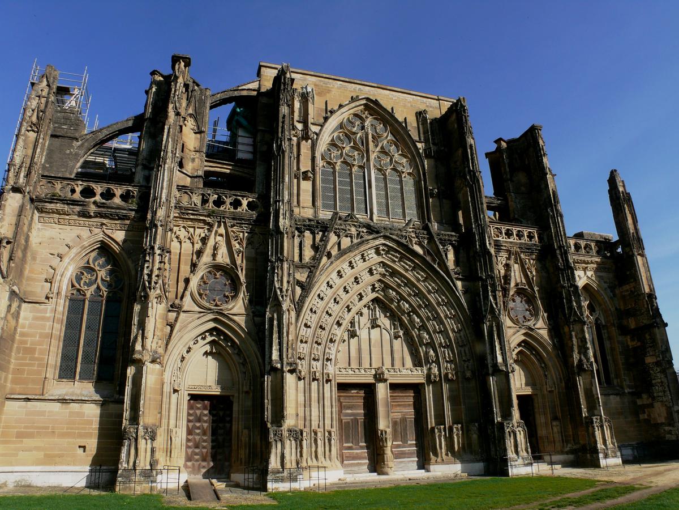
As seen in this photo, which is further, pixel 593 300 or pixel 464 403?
pixel 593 300

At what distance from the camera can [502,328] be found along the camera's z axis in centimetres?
1850

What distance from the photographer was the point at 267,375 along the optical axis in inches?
615

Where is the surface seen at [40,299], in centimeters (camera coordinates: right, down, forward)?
(-865, 129, 1548)

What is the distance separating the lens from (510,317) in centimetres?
2002

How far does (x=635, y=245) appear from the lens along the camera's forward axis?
22.0 m

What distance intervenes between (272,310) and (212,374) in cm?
270

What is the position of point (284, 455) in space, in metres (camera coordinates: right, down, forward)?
(-1.51, 5.54, 14.78)

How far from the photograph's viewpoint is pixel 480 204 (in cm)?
2041

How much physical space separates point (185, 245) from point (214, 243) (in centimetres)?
91

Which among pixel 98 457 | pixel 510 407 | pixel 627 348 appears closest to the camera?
pixel 98 457

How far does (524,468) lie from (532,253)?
834 cm

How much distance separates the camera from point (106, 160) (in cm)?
2455

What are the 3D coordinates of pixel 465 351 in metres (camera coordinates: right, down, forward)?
(4.42, 3.39, 18.78)

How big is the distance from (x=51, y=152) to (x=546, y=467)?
19.5m

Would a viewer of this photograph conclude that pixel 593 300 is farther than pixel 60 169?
Yes

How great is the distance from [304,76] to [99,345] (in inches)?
513

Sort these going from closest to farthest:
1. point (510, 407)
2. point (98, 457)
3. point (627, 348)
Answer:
point (98, 457), point (510, 407), point (627, 348)

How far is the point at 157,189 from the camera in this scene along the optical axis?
16.6m

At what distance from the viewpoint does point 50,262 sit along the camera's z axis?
15945mm

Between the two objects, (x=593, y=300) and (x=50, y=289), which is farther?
(x=593, y=300)

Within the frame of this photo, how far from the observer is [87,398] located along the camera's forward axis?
14.8 metres

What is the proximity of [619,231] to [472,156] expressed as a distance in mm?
7283
